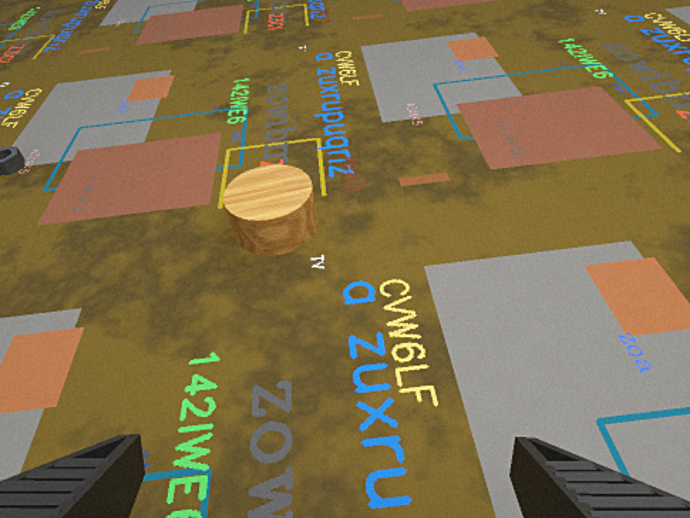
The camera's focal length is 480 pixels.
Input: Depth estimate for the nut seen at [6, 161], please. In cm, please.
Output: Approx. 32.0 cm.
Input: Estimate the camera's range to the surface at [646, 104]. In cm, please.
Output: Approx. 32.2 cm.
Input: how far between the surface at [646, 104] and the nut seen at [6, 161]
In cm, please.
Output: Approx. 42.7 cm.
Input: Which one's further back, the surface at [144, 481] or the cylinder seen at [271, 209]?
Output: The cylinder seen at [271, 209].
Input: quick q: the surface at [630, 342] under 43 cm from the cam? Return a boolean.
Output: True
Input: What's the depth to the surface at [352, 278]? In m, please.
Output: Approx. 0.235 m.
